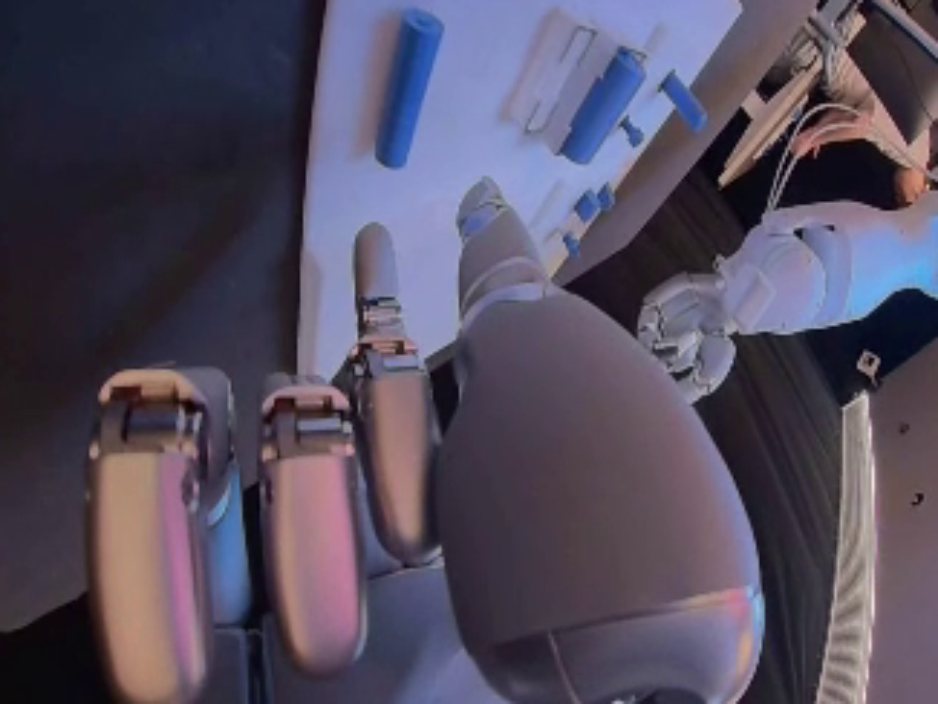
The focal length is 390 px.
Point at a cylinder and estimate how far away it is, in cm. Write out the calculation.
Location: (411, 88)
Endpoints: (390, 169), (424, 14)
Size in the image = √((424 − 390)² + (169 − 14)²) = 159 px
True size ≈ 5.0 cm
Distance = focal length × true size / size in the image = 390 × 5.0 / 159 = 12.3 cm
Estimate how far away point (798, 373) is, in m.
1.741
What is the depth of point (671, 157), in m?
0.510
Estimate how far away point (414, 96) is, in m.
0.125
